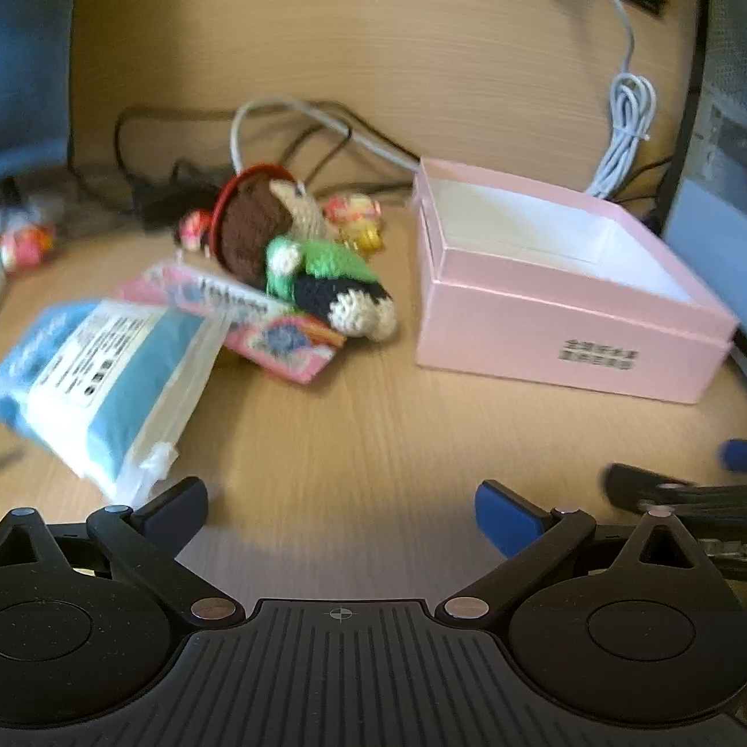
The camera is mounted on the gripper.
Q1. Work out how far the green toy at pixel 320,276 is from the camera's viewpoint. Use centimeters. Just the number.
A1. 19.9

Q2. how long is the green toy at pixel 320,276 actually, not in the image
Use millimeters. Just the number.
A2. 74

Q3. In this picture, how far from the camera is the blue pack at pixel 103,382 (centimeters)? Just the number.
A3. 13.8

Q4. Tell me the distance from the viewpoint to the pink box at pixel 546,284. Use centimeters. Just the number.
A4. 18.0

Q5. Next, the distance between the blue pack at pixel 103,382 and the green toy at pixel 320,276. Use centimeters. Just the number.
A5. 10.9

